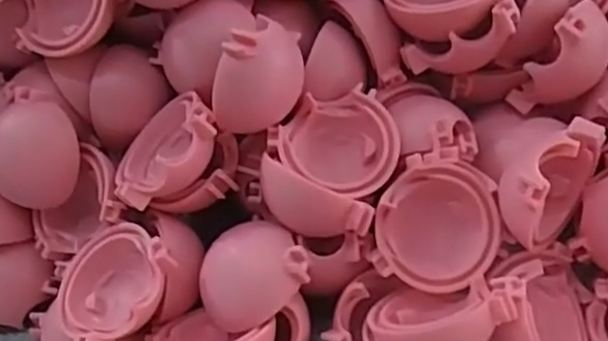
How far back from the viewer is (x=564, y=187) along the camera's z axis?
0.573ft

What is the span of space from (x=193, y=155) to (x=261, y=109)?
0.020 meters

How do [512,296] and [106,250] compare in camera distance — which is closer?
[512,296]

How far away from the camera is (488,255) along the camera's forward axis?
0.169m

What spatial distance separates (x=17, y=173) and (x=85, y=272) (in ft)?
0.105

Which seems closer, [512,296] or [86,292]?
[512,296]

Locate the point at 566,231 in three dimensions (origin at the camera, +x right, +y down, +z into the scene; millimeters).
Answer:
(66, 15, 178)

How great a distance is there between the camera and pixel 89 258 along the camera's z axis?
17.8 centimetres

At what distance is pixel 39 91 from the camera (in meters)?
0.185

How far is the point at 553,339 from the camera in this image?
173mm

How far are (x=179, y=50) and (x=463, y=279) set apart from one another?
90 mm

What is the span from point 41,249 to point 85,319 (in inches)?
1.12

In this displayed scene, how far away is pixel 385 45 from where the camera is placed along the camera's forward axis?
187 millimetres

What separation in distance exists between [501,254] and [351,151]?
4.5 cm

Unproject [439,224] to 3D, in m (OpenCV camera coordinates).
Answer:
(0.034, 0.013, 0.175)

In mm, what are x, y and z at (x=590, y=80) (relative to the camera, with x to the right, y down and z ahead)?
(74, -23, 183)

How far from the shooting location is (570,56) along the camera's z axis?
0.580 ft

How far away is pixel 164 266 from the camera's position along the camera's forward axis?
0.166 meters

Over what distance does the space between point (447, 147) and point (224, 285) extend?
65 mm

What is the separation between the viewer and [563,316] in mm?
174

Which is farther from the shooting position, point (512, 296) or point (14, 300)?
point (14, 300)
